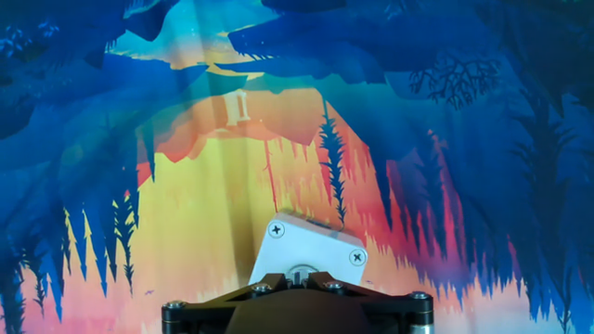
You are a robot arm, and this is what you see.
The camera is 371 millimetres above the table.
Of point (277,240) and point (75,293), point (277,240) is higher.
